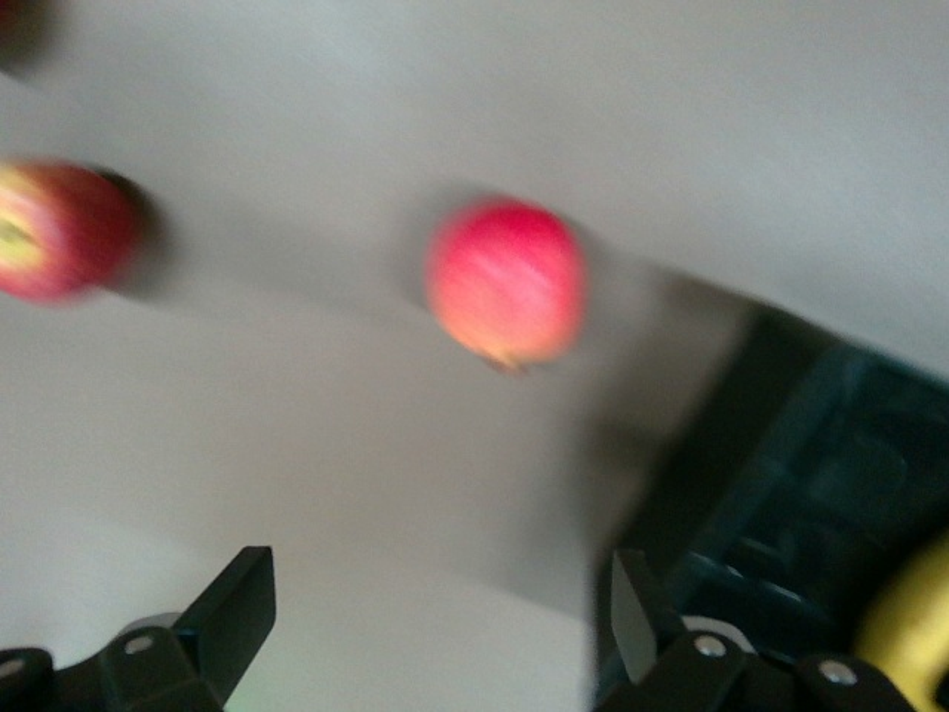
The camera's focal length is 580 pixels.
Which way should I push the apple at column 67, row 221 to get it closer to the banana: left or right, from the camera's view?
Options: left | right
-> right
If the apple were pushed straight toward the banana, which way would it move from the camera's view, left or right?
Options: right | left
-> right
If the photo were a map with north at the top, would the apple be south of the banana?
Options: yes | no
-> no
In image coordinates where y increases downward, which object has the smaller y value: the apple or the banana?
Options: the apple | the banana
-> the apple
